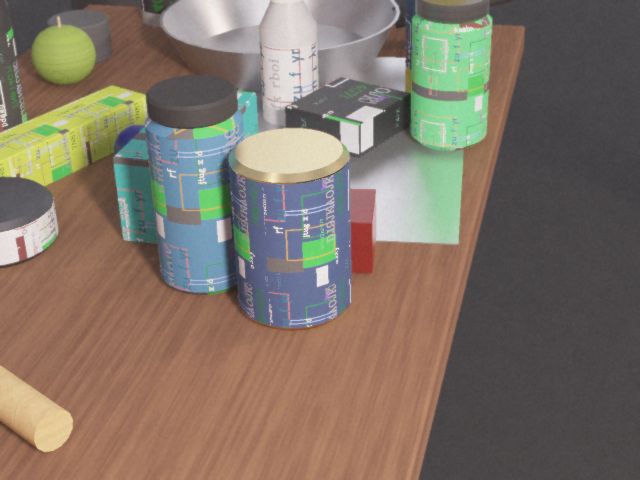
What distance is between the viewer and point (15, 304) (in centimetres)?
74.7

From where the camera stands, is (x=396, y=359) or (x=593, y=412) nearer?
(x=396, y=359)

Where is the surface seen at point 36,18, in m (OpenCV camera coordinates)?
(-0.986, -0.771, 3.920)

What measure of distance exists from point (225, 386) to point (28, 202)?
234 millimetres

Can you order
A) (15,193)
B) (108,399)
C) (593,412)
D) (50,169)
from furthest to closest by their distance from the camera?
(593,412)
(50,169)
(15,193)
(108,399)

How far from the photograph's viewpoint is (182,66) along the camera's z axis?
3.722 feet

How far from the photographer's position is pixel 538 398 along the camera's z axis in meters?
1.966

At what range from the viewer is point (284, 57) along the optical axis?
962 millimetres

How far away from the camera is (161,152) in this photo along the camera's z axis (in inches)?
27.57

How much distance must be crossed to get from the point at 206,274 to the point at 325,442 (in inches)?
6.64

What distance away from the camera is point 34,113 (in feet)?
3.401

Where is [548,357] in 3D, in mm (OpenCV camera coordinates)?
(420, 216, 2072)

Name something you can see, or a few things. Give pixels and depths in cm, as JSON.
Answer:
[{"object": "pan", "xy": [242, 35], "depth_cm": 119.7}, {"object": "jar", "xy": [450, 73], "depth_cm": 89.9}]

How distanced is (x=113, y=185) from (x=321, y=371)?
0.307m

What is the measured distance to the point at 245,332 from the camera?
0.711 metres

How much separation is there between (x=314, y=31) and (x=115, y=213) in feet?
0.802

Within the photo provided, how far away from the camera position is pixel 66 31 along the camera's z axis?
3.512 ft

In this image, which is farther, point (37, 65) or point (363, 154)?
point (37, 65)
